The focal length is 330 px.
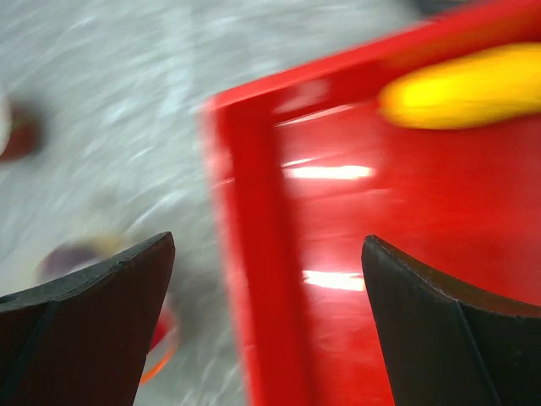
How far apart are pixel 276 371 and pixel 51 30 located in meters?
0.559

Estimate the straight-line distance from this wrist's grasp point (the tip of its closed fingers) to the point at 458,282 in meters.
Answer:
0.080

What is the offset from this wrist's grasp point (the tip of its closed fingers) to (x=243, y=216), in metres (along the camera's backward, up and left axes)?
(-0.147, 0.004, 0.025)

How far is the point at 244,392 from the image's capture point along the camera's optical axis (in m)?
0.377

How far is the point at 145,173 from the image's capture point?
16.61 inches

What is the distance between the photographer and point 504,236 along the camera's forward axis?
0.865 feet

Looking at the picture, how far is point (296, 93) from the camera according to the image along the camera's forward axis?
271 millimetres

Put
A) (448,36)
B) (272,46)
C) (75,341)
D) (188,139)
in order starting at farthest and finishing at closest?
(188,139)
(272,46)
(448,36)
(75,341)

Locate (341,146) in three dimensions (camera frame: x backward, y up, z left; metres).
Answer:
(-0.313, 0.051, -0.061)

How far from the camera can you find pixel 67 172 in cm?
48.6

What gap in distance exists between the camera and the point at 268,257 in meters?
0.323

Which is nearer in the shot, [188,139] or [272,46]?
[272,46]

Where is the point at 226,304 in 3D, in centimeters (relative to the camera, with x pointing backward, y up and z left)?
(-38.1, -11.8, 5.8)

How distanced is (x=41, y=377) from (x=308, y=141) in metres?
0.286

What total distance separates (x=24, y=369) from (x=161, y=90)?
0.390 metres

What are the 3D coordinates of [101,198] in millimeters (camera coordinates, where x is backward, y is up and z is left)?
(-459, 4, 245)

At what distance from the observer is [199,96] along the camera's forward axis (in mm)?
383

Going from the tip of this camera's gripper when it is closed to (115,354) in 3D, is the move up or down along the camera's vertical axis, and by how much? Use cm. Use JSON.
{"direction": "down", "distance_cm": 2.8}

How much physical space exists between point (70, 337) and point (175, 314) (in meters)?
0.362

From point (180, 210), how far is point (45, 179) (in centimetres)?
26.8

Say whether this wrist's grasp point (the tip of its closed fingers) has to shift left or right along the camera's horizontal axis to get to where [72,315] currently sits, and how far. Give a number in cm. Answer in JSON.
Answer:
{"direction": "left", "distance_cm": 4.4}

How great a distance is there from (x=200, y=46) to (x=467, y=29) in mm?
278

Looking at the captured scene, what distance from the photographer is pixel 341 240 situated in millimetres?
319

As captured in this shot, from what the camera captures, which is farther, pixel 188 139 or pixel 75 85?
pixel 75 85

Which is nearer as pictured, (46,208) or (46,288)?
(46,288)

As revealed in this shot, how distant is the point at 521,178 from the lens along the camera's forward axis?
0.843 ft

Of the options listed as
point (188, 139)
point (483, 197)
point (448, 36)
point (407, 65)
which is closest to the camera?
point (448, 36)
